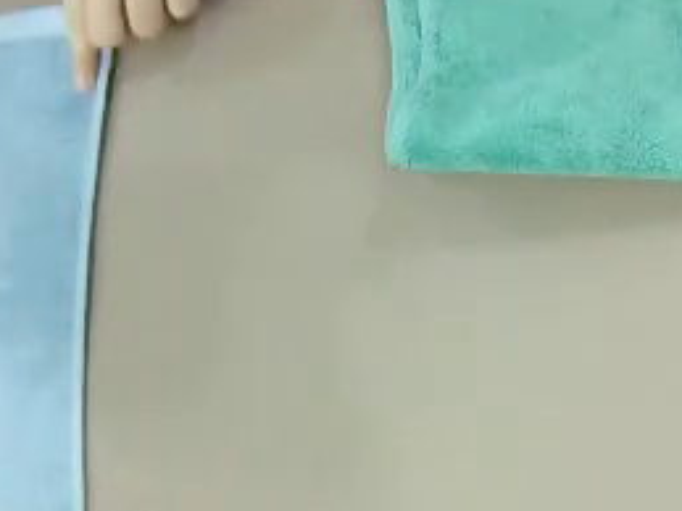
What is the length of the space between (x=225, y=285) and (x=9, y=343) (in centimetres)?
17.0

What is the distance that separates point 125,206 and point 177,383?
0.113 meters

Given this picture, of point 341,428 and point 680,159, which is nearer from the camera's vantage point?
point 680,159

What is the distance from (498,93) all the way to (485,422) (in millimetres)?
163

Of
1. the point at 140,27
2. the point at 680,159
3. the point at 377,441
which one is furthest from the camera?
the point at 140,27

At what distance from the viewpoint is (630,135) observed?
0.425 metres

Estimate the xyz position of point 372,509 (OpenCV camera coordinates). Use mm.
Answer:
(16, 134, 491)

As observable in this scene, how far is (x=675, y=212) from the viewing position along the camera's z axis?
17.43 inches

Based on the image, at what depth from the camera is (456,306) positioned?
0.483m

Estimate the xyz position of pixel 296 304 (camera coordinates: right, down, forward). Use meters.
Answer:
(-0.024, 0.026, 0.519)

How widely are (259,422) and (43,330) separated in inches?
6.55

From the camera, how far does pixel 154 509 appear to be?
54.6 centimetres

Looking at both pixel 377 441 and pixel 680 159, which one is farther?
pixel 377 441

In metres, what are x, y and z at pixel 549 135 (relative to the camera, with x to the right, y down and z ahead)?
(0.096, -0.056, 0.433)

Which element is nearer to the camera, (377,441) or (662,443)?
(662,443)

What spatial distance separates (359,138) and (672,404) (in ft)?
0.709

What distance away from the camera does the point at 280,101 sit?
1.759 feet

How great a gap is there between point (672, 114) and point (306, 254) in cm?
20.9

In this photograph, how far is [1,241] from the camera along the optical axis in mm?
611

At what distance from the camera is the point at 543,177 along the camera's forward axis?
0.471 meters

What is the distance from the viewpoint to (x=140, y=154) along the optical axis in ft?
1.876

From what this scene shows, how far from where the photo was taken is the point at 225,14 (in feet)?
1.831

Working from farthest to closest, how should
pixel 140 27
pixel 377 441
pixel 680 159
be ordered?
pixel 140 27 > pixel 377 441 > pixel 680 159
